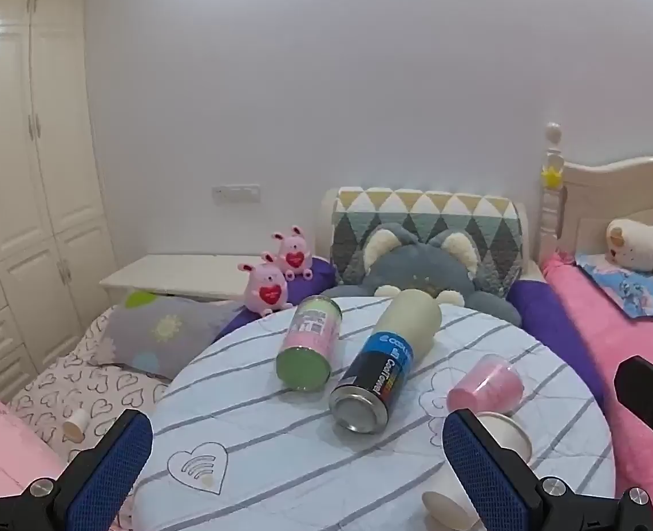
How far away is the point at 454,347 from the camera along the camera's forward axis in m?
0.468

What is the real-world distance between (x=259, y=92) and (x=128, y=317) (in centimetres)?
103.3

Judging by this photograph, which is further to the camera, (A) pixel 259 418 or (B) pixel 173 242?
(B) pixel 173 242

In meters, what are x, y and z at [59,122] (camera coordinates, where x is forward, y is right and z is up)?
(1.383, -1.388, 0.831)

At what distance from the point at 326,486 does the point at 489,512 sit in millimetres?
246

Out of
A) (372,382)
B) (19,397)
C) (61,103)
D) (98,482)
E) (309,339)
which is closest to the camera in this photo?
(98,482)

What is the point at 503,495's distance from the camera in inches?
2.54

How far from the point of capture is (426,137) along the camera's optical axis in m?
1.199

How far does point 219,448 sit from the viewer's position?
30.8cm

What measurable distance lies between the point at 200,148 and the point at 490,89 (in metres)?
1.227

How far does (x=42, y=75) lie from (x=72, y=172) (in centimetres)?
61.6

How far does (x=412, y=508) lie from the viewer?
24.3 cm

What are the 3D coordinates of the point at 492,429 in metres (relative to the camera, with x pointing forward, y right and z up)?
(0.242, 0.139, -0.128)

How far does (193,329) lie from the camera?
1.097 meters

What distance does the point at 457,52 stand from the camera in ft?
3.398

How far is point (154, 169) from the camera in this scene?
5.196 ft

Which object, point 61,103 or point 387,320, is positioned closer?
point 387,320
